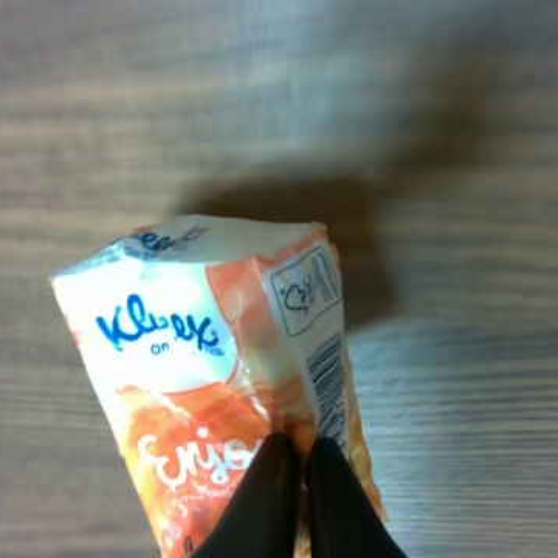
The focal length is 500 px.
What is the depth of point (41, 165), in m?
0.138
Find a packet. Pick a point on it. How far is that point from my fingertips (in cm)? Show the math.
Where the fingertips would meet: pixel (306, 461), depth: about 9.5 cm
Packet: pixel (203, 303), depth: about 8.7 cm
Forward = object depth - fingertip depth = 8.7 - 9.5 = -0.8 cm
Right of the fingertips: about -1.8 cm
Down from the fingertips: about -3.0 cm
Total distance = sqrt(forward^2 + right^2 + down^2) = sqrt((-0.8)^2 + (-1.8)^2 + (-3.0)^2) = 3.6 cm
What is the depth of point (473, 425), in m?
0.153
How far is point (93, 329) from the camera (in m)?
0.099
